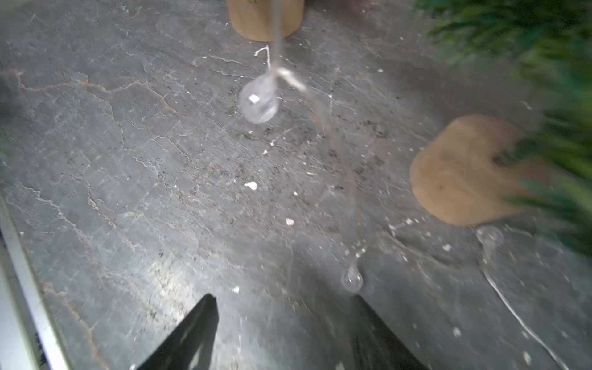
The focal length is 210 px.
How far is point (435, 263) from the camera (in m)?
0.182
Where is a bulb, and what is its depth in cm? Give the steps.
Position in the image: (257, 96)
Edges: (238, 101), (277, 96)
Span in pixels = √((277 − 238)² + (101 − 96)²) = 39 px
Physical span ≈ 4.7 cm
Depth = focal length × physical span ÷ span in pixels = 210 × 4.7 ÷ 39 = 25.3 cm
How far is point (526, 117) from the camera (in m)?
0.237
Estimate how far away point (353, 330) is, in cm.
8.9
